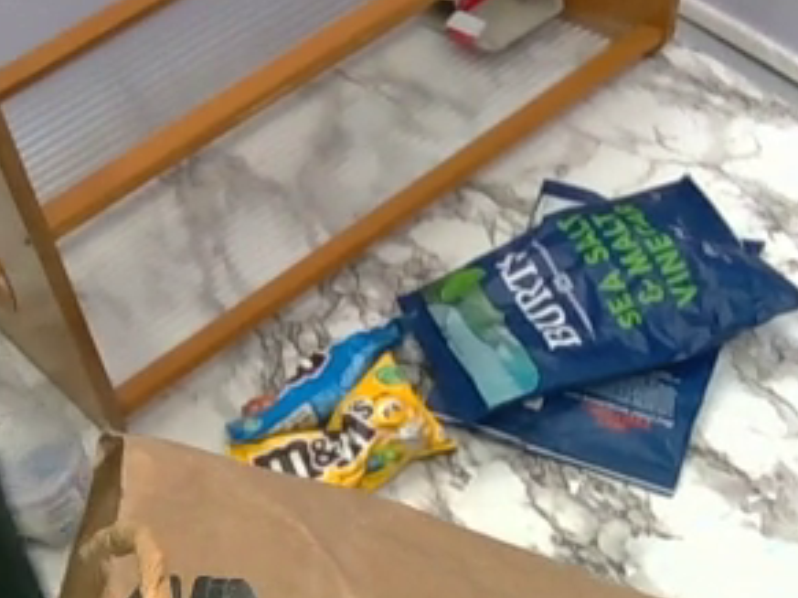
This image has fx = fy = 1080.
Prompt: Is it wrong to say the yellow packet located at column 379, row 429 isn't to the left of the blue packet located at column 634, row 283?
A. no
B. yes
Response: B

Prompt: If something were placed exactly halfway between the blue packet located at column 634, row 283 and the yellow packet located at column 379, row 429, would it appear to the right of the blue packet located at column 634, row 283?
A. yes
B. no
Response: B

